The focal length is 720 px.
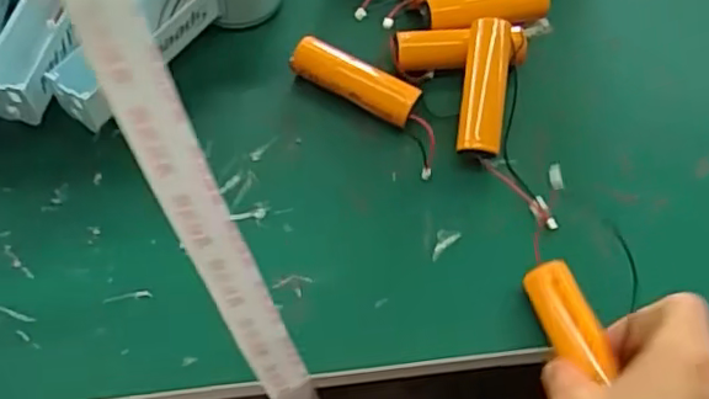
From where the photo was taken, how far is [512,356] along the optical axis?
334 millimetres

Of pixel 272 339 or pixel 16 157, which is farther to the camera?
pixel 16 157

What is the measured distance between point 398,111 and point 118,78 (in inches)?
7.48

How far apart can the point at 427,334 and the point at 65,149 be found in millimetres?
208

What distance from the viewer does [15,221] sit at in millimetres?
352

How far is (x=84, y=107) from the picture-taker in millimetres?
348

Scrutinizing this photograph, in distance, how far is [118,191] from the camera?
0.365 meters

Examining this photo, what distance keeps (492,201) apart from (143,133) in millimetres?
203

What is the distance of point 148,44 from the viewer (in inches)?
8.16

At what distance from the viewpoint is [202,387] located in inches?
12.62

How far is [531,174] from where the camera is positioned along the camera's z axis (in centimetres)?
41.0

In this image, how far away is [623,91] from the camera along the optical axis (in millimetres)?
439

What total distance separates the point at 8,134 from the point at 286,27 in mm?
164

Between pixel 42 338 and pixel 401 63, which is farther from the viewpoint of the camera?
pixel 401 63

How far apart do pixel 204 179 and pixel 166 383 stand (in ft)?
0.423

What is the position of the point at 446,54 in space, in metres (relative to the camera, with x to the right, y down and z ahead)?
(0.050, -0.080, 0.394)

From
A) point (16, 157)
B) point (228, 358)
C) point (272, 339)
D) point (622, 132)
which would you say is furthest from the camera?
point (622, 132)

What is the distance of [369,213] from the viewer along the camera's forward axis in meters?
0.366

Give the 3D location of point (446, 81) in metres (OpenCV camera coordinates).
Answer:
(0.052, -0.066, 0.405)

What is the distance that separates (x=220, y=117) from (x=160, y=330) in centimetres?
11.9

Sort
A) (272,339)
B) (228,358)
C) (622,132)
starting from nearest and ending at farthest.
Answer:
(272,339) → (228,358) → (622,132)

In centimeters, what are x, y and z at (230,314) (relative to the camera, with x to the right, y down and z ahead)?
(-4.8, 4.5, 27.9)
